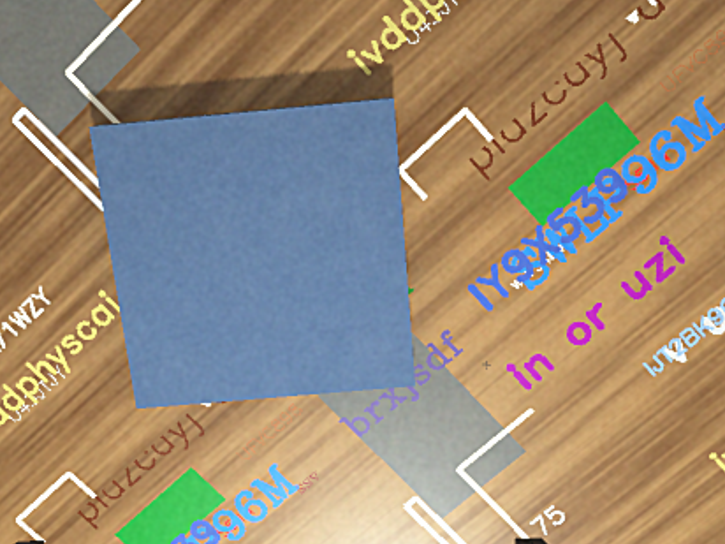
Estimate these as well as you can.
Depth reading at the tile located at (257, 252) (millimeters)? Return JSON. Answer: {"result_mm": 271}
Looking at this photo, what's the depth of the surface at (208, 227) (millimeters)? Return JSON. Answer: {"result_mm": 269}
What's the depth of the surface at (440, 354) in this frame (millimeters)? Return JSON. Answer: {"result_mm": 289}
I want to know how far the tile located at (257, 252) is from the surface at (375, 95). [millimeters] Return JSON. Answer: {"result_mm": 63}
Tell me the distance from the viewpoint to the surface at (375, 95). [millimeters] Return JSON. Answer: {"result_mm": 267}
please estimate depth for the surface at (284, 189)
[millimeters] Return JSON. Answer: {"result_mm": 266}
